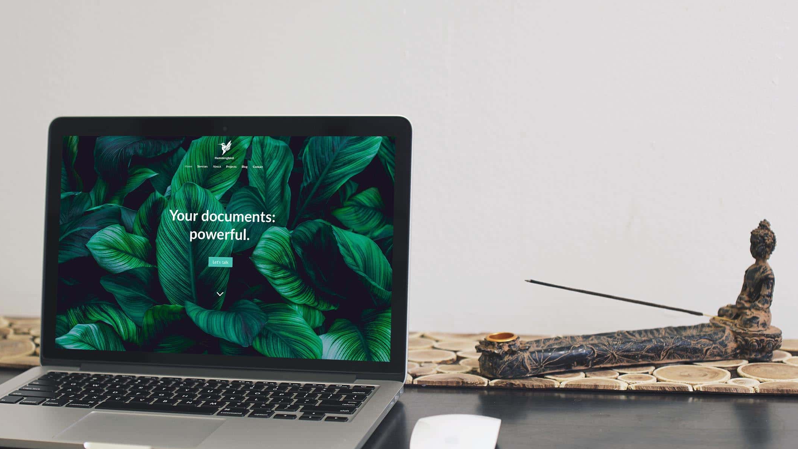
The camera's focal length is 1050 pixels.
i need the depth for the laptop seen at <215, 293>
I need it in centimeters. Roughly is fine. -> 84
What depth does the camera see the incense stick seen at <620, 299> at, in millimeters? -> 853
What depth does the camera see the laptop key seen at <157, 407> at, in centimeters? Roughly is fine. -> 75
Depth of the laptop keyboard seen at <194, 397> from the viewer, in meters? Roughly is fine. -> 0.77
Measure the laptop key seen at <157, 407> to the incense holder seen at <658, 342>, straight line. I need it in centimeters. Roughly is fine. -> 41
